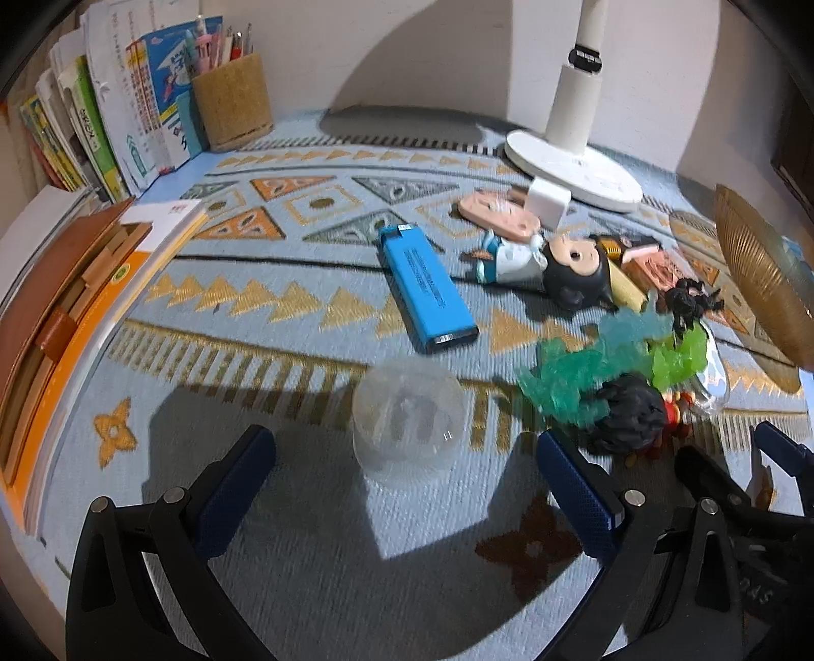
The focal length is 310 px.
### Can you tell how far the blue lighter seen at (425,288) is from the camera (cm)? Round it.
14 centimeters

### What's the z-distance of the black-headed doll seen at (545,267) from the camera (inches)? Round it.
5 inches

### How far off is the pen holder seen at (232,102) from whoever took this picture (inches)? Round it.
10 inches

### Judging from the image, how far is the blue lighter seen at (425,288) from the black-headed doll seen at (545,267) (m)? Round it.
0.06 meters

